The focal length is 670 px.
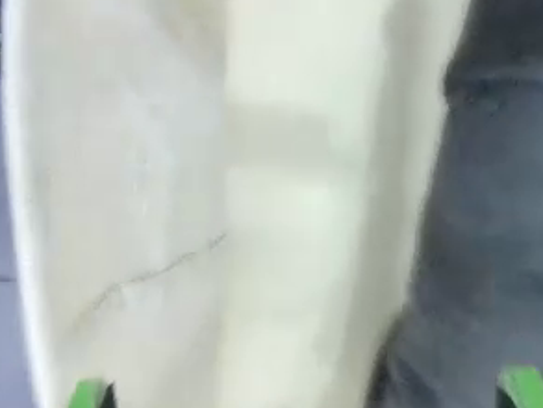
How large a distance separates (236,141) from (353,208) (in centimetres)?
5.6

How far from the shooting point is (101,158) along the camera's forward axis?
0.191 meters

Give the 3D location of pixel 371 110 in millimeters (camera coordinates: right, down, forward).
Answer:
(40, -37, 265)

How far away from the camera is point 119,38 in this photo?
0.185m

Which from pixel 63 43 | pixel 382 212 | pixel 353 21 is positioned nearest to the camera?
pixel 63 43

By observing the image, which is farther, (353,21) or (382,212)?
(382,212)

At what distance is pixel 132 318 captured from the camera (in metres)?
0.225

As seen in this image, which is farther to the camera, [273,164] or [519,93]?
[273,164]

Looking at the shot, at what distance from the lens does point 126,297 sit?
22.0cm

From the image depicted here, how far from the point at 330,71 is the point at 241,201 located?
0.223 feet

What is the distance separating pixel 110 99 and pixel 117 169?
0.024m

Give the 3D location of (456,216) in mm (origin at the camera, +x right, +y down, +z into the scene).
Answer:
(60, 4, 211)

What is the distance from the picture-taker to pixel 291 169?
0.280 m

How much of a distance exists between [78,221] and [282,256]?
0.125 m

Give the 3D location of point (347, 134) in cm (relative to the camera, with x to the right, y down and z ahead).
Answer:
(3.1, -2.8, 27.0)

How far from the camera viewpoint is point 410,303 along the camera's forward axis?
0.781ft

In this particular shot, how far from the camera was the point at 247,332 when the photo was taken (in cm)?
31.0

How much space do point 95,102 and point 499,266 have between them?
133mm

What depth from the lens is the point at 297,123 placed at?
273 millimetres

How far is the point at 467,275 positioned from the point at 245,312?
125mm

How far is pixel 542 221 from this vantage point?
0.642ft

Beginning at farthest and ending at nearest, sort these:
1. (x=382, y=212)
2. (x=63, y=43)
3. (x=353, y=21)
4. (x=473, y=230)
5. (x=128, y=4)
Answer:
(x=382, y=212) → (x=353, y=21) → (x=473, y=230) → (x=128, y=4) → (x=63, y=43)

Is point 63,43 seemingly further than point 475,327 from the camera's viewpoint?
No
